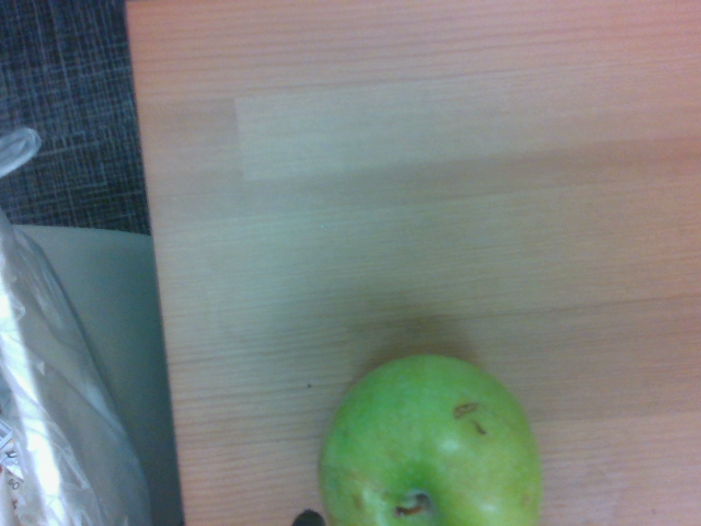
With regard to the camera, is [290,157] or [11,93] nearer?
[290,157]

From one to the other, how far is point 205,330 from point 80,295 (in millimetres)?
189

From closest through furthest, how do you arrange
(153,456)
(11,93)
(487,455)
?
1. (487,455)
2. (153,456)
3. (11,93)

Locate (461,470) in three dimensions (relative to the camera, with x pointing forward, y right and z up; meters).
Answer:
(0.189, 0.031, -0.061)

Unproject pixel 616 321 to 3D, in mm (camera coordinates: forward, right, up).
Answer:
(241, 95, -23)

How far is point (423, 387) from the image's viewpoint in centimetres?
19.7

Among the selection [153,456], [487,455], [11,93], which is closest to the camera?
[487,455]

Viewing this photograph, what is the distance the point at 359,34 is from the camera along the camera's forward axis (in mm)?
248

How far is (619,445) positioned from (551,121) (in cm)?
12.0

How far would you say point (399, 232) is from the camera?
9.57 inches

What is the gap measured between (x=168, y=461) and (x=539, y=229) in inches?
10.76

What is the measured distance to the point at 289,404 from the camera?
0.244 m

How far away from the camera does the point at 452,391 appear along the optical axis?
7.73 inches

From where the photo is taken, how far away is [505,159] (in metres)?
0.243

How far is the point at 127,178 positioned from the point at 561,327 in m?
0.806

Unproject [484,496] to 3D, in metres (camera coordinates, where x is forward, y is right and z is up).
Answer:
(0.190, 0.038, -0.068)

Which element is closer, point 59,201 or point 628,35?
point 628,35

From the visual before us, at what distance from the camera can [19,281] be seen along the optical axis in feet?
1.037

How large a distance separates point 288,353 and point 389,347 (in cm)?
3.7

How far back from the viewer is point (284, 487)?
244mm

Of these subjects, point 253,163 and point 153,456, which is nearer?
point 253,163

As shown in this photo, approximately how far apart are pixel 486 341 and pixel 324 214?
0.075 meters

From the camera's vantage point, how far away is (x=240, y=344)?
0.804 feet
